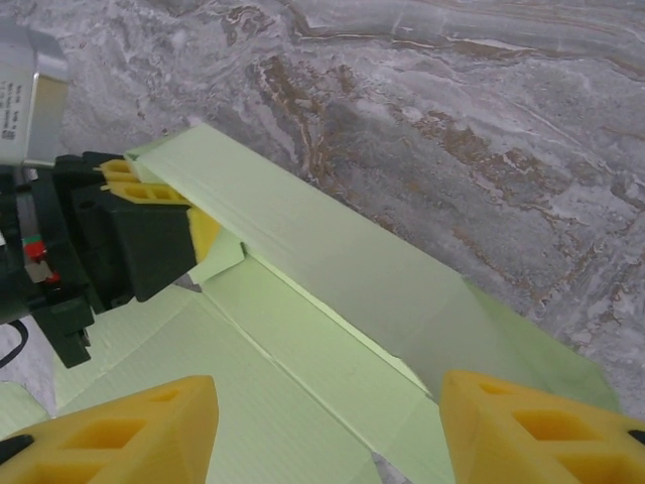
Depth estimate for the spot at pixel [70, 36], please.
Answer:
About 419 mm
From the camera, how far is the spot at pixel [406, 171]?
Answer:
About 309 mm
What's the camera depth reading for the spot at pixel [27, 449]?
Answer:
About 62 mm
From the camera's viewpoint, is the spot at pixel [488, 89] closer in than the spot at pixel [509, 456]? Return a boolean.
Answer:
False
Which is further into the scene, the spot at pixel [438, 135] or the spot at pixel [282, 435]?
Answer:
The spot at pixel [438, 135]
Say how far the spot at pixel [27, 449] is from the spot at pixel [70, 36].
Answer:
About 493 mm
